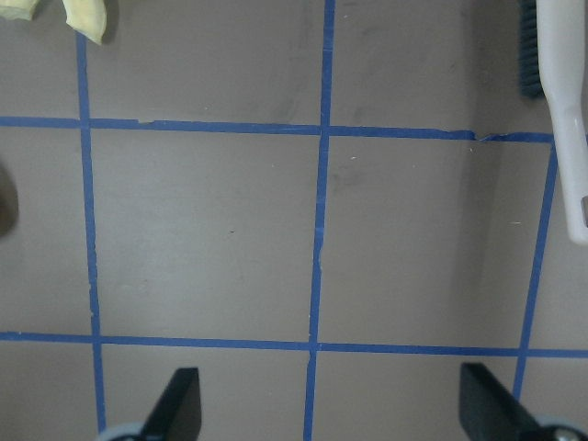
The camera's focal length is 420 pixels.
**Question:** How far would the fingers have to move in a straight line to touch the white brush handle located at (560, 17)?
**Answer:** 37.7 cm

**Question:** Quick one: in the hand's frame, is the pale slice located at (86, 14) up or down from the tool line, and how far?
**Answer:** Up by 22.6 cm

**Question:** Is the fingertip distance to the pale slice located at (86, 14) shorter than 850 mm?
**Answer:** Yes

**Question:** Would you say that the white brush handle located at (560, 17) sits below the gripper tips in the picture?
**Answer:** No

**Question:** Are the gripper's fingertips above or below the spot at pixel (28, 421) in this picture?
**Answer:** Above

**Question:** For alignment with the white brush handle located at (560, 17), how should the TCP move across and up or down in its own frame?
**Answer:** Right by 21.6 cm, up by 21.4 cm

